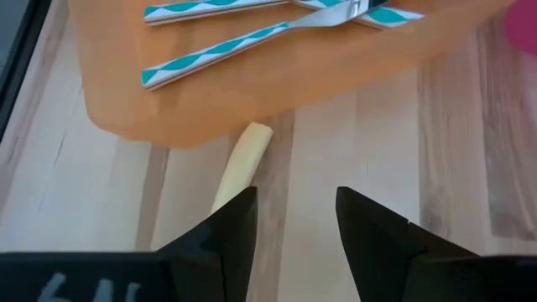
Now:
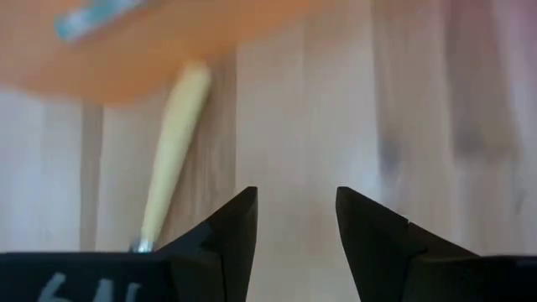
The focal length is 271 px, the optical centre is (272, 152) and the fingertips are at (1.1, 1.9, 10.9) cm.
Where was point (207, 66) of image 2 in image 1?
[269, 123]
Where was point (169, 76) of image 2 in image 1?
[234, 129]
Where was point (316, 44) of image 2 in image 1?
[368, 112]
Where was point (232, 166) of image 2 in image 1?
[282, 216]
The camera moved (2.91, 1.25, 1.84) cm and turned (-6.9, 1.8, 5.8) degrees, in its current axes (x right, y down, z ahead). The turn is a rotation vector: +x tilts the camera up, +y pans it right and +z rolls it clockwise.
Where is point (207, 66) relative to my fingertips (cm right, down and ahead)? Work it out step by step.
In image 1: (269, 123)
Lens distortion: small
Without the rotation = (269, 123) rotated by (6.9, -1.8, -5.8) degrees = (256, 90)
Shift in x = 256 - 207 = 49 px
Pixels from centre = 256 - 272 = -16 px
Depth = (focal length * move right - pixels from centre * move ahead) / shift = (271 * 2.91 - (-16) * 1.84) / 49 = (788.61 - (-29.44)) / 49 = 818.05 / 49 = 16.7 cm
Right of the camera = (x - centre x) * depth / focal length = (207 - 272) * 16.7 / 271 = -4.0 cm
Down from the camera = (y - centre y) * depth / focal length = (66 - 152) * 16.7 / 271 = -5.3 cm
From the fingertips = (right, down, depth) - fingertips = (-4.0, -5.3, 16.7) - (1.1, 1.9, 10.9) = (-5.1, -7.2, 5.8) cm
Would closing now pinch that exact spot? no
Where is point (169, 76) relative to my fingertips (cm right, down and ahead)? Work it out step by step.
In image 1: (234, 129)
Lens distortion: small
Without the rotation = (234, 129) rotated by (6.9, -1.8, -5.8) degrees = (221, 100)
Shift in x = 221 - 169 = 52 px
Pixels from centre = 221 - 272 = -51 px
Depth = (focal length * move right - pixels from centre * move ahead) / shift = (271 * 2.91 - (-51) * 1.84) / 52 = (788.61 - (-93.84)) / 52 = 882.45 / 52 = 17.0 cm
Right of the camera = (x - centre x) * depth / focal length = (169 - 272) * 17.0 / 271 = -6.5 cm
Down from the camera = (y - centre y) * depth / focal length = (76 - 152) * 17.0 / 271 = -4.8 cm
From the fingertips = (right, down, depth) - fingertips = (-6.5, -4.8, 17.0) - (1.1, 1.9, 10.9) = (-7.6, -6.7, 6.1) cm
Would closing now pinch that exact spot? no
